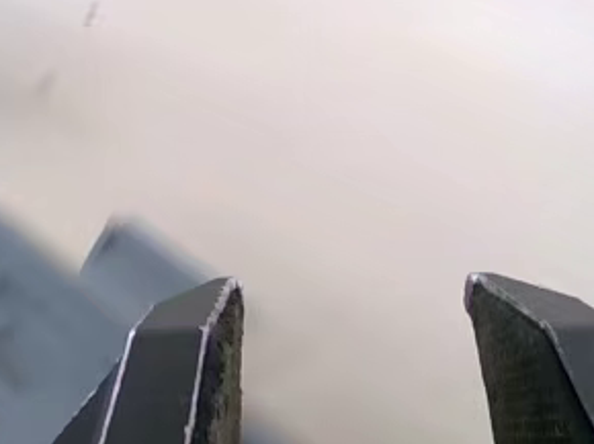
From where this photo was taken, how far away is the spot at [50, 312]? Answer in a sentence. The distance between the lens and the spot at [50, 312] is 213 mm.
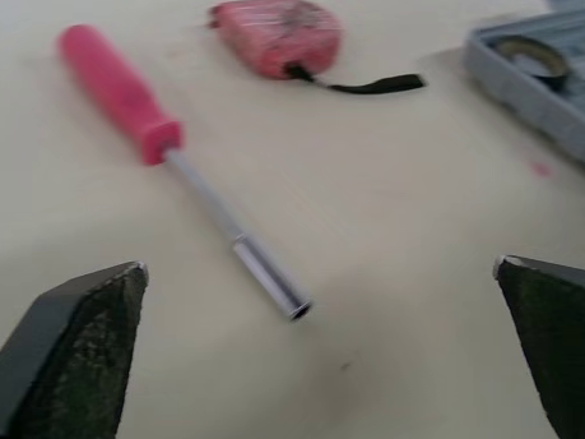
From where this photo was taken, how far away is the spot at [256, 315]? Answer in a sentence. The distance between the lens and the spot at [256, 315] is 149 mm.
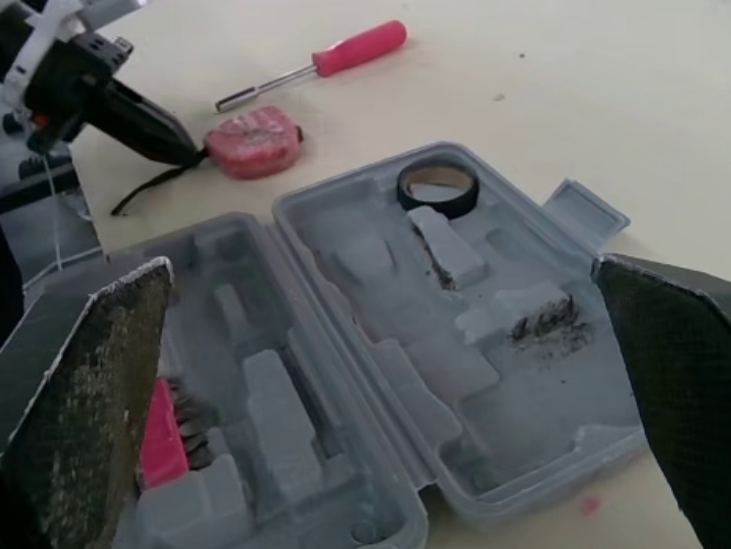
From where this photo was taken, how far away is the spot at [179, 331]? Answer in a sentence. The distance between the lens and the spot at [179, 331] is 287 mm.
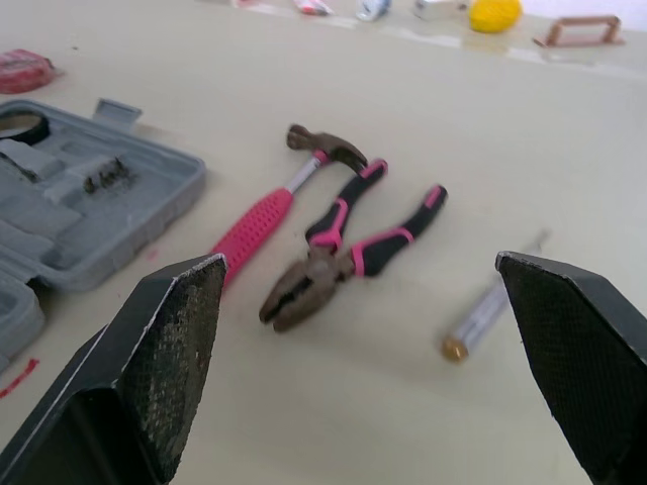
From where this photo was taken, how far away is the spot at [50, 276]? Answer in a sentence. The distance between the lens and the spot at [50, 276] is 200 mm.
